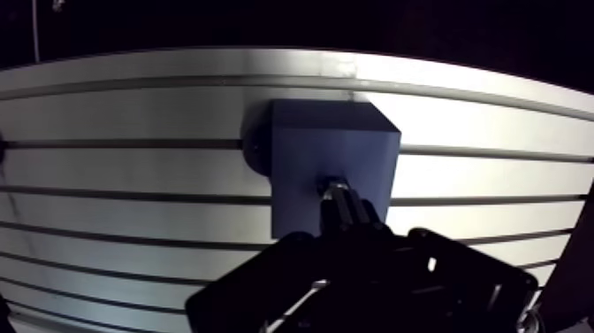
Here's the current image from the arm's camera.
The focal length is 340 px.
Q1. Okay, the blue block located at (300, 151) versus the spot at pixel (232, 114): which one's closer to the camera?
A1. blue block located at (300, 151)

Q2. Looking at this photo, what's the depth of the spot at pixel (61, 242)? I need it in cm. Leave out the unit.
A2. 30.4

Q3. Depth ordering question: the spot at pixel (110, 89) in front of the spot at pixel (197, 205) relative to the camera? Write 1 for yes and 0 for no.
A3. 1

Q4. Looking at this photo, is the spot at pixel (160, 147) farther from the camera than the spot at pixel (171, 296)? Write 1 for yes and 0 for no.
A4. 0

Q5. How far off is the blue block located at (300, 151) from the spot at pixel (233, 160)? I need it in cm. Leave out the unit.
A5. 9.3

Q6. What is the distance between the camera and the spot at pixel (233, 160)? I need it in cm. Leave out the unit.
A6. 26.8

Q7. Give an estimate of the distance between the spot at pixel (171, 296) and the spot at pixel (61, 242). I need it in cm. Leave out the unit.
A7. 13.6

